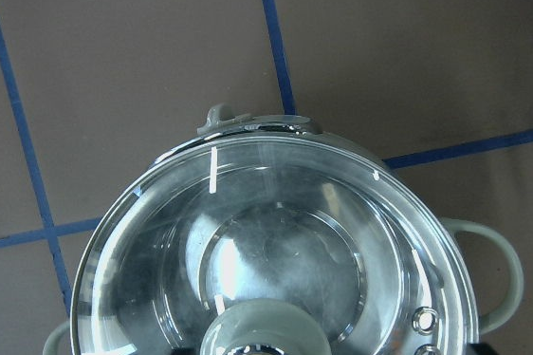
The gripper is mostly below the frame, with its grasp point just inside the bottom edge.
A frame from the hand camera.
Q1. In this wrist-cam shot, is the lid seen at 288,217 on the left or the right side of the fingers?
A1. left

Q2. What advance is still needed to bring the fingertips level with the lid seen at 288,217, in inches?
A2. 5.9

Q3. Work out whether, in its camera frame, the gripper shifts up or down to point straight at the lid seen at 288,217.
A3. up

